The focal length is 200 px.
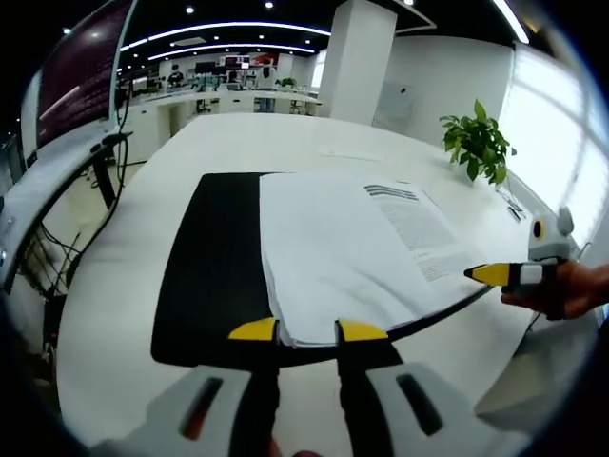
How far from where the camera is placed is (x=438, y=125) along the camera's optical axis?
2.083 meters

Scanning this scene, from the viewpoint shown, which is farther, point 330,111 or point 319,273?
point 330,111

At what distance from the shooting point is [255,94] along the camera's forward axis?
1933mm

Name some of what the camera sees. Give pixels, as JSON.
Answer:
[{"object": "potted plant", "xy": [476, 143]}]

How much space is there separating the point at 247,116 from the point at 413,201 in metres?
0.793

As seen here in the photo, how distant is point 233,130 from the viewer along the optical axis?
0.583 meters

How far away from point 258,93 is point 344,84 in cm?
118.1

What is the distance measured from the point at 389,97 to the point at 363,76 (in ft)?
2.835

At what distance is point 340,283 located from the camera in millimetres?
199

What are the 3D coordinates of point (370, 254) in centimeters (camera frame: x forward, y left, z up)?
(23.4, -7.7, -3.2)

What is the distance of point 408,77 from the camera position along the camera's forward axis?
7.382 feet

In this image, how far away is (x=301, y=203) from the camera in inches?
11.81

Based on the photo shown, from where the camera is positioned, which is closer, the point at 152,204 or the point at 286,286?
the point at 286,286

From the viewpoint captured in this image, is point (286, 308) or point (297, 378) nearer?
point (297, 378)

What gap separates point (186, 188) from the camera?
29.7 centimetres

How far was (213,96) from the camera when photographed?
68.83 inches

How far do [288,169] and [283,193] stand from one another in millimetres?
97

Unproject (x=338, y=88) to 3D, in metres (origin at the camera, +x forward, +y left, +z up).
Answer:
(2.241, -0.430, 1.924)
